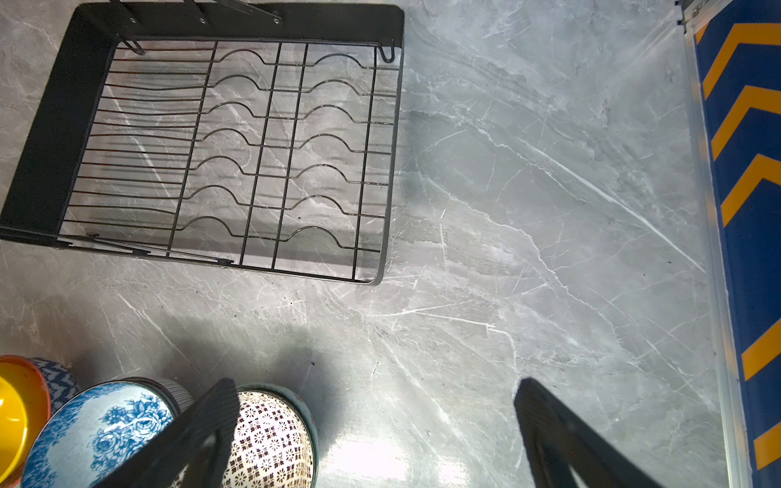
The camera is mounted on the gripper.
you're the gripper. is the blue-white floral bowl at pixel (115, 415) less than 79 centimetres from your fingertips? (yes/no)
yes

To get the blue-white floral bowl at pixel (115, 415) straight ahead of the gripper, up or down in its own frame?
down

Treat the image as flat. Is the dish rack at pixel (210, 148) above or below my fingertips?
above

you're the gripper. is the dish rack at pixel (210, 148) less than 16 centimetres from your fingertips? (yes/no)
no

